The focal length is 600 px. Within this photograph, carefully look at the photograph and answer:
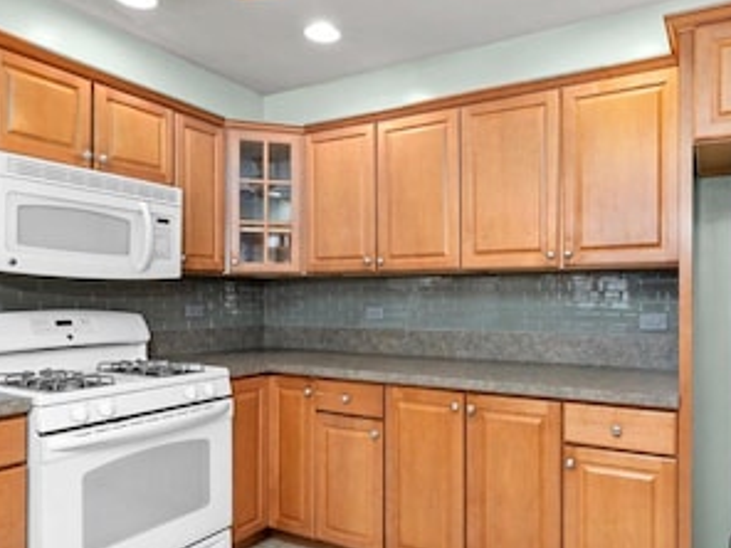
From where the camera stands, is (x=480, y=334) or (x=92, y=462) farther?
(x=480, y=334)

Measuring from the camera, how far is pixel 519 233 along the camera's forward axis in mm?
2519

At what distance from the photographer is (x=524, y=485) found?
217 cm

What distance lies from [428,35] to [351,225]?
97cm

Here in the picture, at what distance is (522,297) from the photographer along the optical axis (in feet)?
9.25

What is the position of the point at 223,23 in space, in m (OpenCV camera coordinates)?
(-0.61, -1.12, 2.83)

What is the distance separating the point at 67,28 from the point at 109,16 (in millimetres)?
186

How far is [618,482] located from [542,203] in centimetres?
114

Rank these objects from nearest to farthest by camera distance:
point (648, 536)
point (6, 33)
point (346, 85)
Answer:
point (648, 536)
point (6, 33)
point (346, 85)

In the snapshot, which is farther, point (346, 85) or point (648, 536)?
point (346, 85)

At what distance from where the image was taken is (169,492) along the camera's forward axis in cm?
232

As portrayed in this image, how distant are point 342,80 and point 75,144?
151 cm

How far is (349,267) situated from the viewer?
120 inches

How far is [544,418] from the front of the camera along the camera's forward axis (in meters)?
2.13

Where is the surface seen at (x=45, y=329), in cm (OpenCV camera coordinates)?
(-129, 24, 259)

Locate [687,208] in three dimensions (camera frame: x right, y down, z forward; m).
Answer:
(1.09, -0.22, 1.91)

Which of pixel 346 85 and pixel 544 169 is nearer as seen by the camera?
pixel 544 169

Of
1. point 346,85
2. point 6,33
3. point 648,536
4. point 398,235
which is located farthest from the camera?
point 346,85

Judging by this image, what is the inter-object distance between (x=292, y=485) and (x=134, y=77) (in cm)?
207

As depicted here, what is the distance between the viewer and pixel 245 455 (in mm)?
2787

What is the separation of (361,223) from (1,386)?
1.63 metres

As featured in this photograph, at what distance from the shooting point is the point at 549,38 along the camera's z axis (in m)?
2.75

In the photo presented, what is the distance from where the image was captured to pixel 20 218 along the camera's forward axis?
227 centimetres
